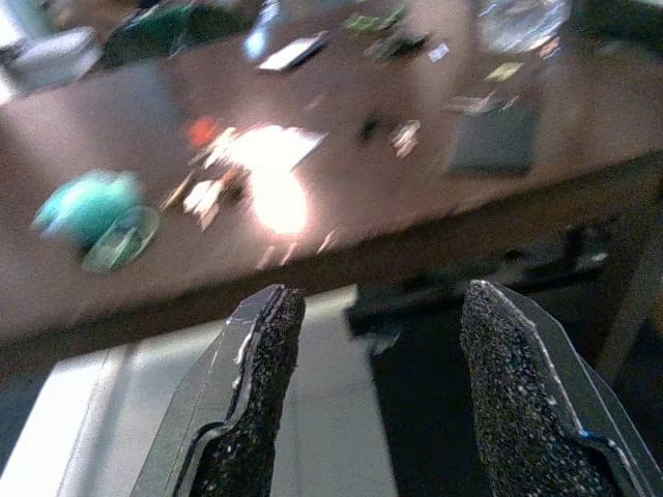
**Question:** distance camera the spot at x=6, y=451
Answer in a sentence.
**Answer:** From where the picture was taken, the spot at x=6, y=451 is about 0.944 m away.

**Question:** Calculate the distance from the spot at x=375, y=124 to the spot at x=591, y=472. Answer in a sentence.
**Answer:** The real-world distance between the spot at x=375, y=124 and the spot at x=591, y=472 is approximately 0.423 m.

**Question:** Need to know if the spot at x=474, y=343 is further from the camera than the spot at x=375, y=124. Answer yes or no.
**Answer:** No.

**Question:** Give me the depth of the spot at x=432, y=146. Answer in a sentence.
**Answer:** The camera's distance to the spot at x=432, y=146 comes out to 0.394 m.

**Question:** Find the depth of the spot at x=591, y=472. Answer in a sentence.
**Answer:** Along the camera's viewing axis, the spot at x=591, y=472 is 0.061 m out.

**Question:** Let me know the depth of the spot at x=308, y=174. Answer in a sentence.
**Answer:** The distance between the lens and the spot at x=308, y=174 is 0.403 m.

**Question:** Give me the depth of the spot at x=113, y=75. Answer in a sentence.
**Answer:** Seen from the camera, the spot at x=113, y=75 lies at a depth of 0.899 m.

